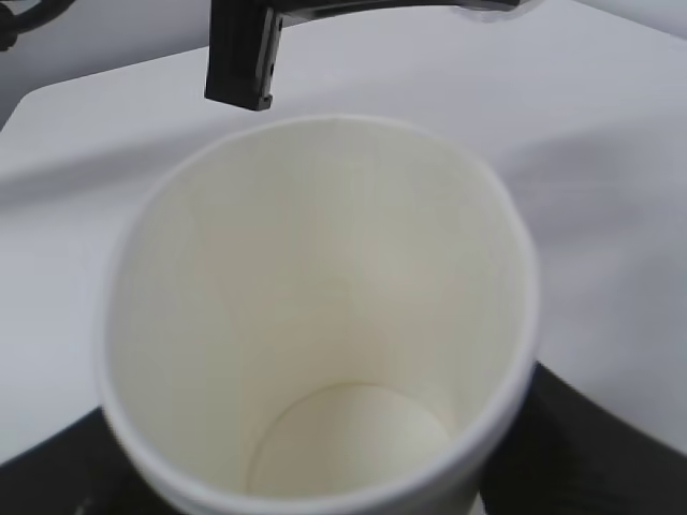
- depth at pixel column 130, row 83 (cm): 61.9
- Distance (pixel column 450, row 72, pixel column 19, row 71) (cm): 51.2
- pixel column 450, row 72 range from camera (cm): 48.5
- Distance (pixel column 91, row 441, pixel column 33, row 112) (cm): 64.1
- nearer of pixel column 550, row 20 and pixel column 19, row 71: pixel column 550, row 20
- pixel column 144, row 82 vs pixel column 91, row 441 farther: pixel column 144, row 82
